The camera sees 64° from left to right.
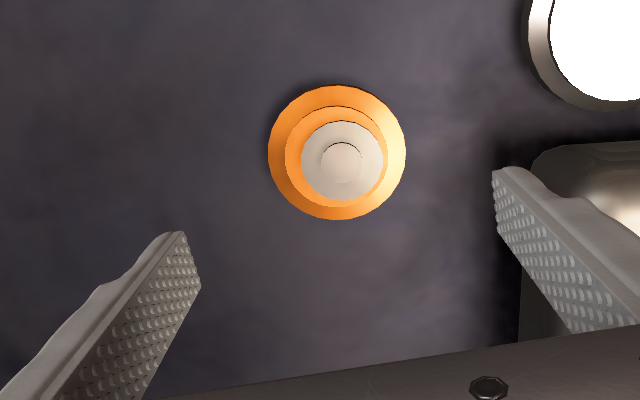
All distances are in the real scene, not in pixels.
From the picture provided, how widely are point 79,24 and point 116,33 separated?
20 millimetres

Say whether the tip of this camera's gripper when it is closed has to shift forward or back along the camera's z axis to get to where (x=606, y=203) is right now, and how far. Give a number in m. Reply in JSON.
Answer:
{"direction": "forward", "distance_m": 0.031}

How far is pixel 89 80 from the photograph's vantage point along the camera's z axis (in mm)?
285

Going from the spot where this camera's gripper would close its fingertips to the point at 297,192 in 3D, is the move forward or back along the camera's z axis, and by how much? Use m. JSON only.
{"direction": "forward", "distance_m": 0.103}

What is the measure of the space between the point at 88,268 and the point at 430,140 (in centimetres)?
22.4

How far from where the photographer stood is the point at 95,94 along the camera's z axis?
0.942 ft

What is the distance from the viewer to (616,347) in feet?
0.218

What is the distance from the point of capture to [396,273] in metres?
0.315

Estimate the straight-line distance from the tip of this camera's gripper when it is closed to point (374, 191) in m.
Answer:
0.105

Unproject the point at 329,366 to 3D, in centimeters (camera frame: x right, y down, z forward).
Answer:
(0.6, 11.0, 34.0)

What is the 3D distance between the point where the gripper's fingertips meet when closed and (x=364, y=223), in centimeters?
12.2

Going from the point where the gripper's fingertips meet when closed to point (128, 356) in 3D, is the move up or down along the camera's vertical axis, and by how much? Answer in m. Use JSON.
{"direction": "down", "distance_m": 0.029}

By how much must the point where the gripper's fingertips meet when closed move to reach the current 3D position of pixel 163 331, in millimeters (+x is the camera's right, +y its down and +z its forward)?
(-54, 28, -30)

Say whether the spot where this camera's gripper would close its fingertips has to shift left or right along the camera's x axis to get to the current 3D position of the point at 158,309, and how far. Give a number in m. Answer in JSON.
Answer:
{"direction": "left", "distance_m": 0.056}

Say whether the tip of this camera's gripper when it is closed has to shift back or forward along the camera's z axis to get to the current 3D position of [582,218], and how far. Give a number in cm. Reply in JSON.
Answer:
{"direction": "back", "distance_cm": 6.0}

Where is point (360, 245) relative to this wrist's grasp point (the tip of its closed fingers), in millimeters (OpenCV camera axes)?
(18, 16, 125)

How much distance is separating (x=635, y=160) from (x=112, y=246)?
288 mm

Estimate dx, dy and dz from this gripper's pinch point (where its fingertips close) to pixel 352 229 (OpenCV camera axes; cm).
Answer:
(1.3, 0.6, 12.2)

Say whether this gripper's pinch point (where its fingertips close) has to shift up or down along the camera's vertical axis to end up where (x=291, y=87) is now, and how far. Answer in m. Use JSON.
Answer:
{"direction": "up", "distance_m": 0.073}

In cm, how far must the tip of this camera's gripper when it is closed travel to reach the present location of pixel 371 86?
12.1
